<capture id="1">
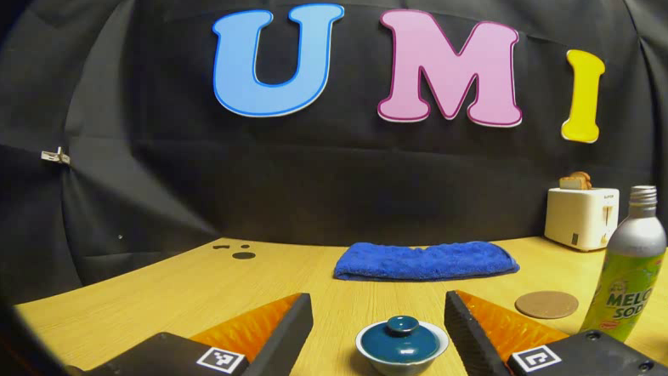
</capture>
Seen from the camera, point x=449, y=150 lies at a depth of 59.3cm.
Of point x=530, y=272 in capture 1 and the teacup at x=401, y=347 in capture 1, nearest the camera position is the teacup at x=401, y=347 in capture 1.
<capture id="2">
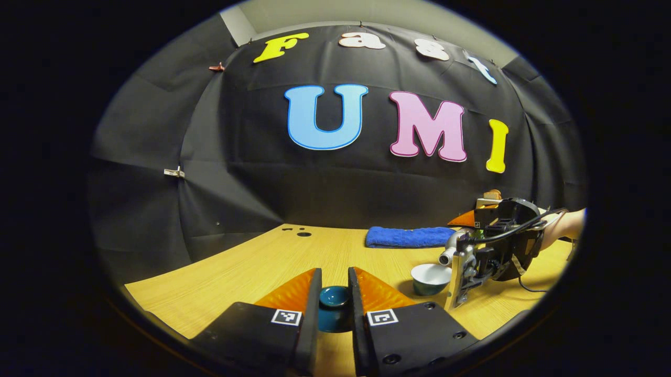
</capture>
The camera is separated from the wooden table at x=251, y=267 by 29.3cm.
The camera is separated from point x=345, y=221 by 70.0cm.
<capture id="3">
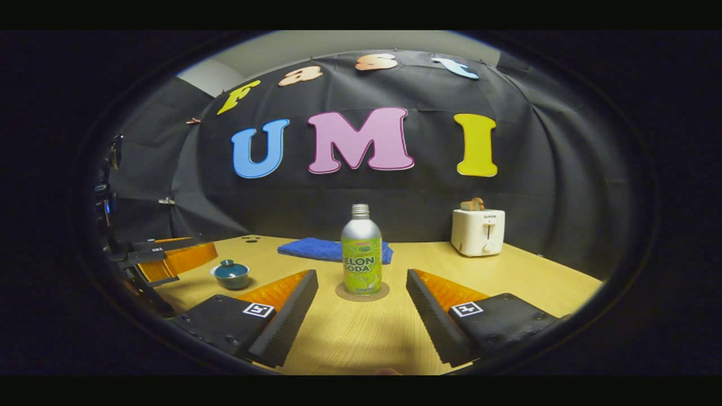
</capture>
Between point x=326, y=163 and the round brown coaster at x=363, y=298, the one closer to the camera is the round brown coaster at x=363, y=298.
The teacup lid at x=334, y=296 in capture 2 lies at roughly 10.3cm from the camera.
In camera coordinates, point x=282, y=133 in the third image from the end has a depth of 61.7cm.
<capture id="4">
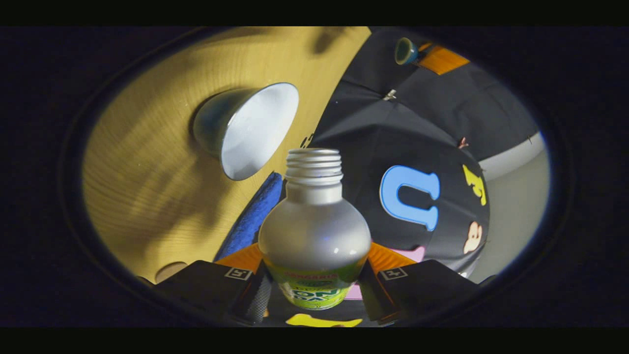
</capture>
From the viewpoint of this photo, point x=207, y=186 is 13.0cm away.
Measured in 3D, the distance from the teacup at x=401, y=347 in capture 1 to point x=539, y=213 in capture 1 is 66.4cm.
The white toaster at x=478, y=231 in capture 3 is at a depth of 40.3cm.
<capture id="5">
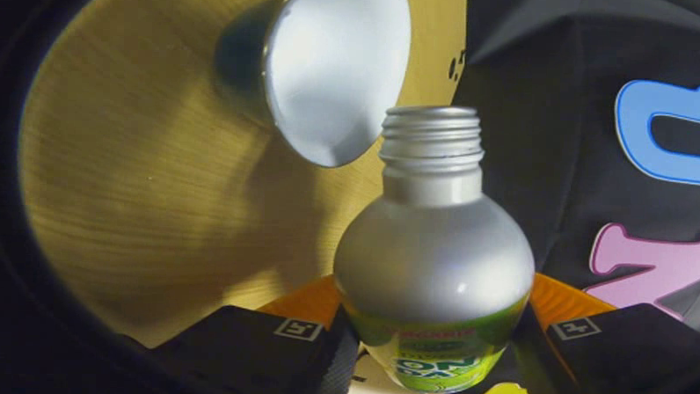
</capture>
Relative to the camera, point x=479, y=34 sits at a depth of 42.9cm.
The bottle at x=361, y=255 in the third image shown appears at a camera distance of 26.7cm.
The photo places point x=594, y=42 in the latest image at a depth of 28.8cm.
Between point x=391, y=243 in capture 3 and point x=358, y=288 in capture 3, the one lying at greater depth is point x=391, y=243 in capture 3.
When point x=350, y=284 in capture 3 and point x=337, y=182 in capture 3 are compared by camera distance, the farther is point x=337, y=182 in capture 3.
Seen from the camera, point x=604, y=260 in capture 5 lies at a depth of 29.6cm.
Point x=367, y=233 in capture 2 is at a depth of 58.9cm.
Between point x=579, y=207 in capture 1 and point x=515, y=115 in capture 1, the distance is 31.4cm.
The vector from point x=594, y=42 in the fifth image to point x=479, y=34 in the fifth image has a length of 24.5cm.
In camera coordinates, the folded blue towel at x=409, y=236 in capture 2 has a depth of 51.0cm.
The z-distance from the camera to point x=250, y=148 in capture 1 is 63.2cm.
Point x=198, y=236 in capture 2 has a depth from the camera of 52.7cm.
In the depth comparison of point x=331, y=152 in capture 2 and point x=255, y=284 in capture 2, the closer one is point x=255, y=284 in capture 2.
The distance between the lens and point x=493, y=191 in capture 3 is 54.0cm.
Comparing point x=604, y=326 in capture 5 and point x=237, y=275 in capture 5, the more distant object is point x=237, y=275 in capture 5.
